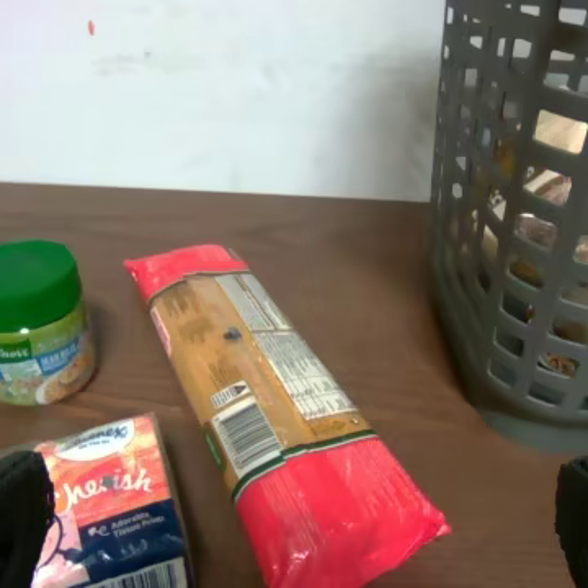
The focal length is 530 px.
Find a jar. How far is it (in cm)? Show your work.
Location: (15, 278)
Endpoints: (7, 244), (42, 403)
Size in pixels = √((42 - 7)² + (403 - 244)²) = 163 px
Actual size ≈ 9.7 cm
Distance = focal length × actual size / size in pixels = 530 × 9.7 / 163 = 31.5 cm
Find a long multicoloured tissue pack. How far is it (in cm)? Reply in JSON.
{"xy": [116, 546], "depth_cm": 20.0}
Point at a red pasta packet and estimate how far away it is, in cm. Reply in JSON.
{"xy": [338, 515], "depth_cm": 23.9}
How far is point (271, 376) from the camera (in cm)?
31.3
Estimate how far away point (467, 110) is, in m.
0.332
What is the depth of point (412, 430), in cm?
32.4
